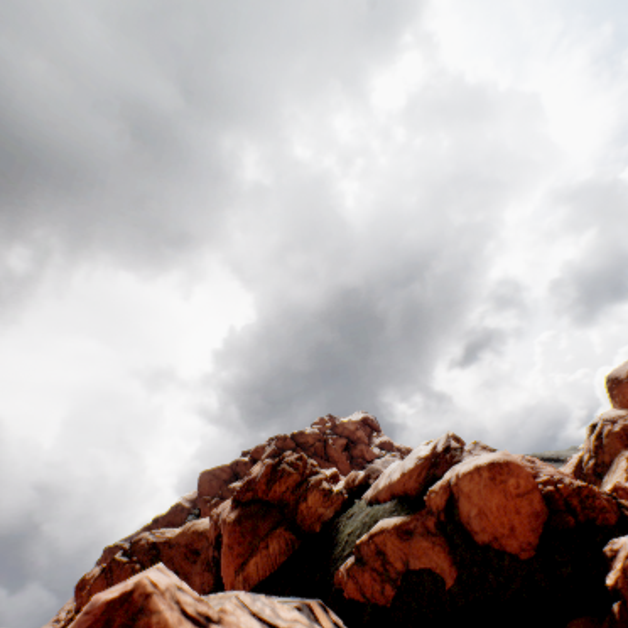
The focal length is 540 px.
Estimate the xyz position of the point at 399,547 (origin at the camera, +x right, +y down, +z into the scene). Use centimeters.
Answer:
(497, 1375, 3130)

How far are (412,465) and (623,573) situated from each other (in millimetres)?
15050

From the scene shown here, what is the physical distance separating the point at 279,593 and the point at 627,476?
4083 centimetres

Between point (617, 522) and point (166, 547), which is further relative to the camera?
point (166, 547)

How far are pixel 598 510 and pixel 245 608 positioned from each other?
20847 millimetres

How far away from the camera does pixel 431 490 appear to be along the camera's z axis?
31.8 meters

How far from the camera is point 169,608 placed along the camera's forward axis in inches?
429

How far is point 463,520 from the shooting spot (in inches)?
1164

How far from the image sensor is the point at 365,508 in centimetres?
3877

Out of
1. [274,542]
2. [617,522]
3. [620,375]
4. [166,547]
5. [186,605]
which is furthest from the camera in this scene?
[620,375]

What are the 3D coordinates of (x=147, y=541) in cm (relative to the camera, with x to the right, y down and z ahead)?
(-1915, 2635, 6183)

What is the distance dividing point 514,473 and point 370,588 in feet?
35.2

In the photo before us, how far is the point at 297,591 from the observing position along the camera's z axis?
1497 inches

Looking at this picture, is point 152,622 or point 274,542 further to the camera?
point 274,542

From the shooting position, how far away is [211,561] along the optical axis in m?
55.1

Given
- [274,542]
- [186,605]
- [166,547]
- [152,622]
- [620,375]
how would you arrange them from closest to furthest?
[152,622], [186,605], [274,542], [166,547], [620,375]

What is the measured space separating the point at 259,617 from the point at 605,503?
21.1 meters

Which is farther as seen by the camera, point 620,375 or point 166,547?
point 620,375

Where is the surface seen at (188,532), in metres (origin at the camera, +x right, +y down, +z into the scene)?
(-14.23, 24.93, 60.75)

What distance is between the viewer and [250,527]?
4601 centimetres

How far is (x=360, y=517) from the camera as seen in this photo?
1517 inches

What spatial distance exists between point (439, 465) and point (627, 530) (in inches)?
454

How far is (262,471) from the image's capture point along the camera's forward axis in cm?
4842
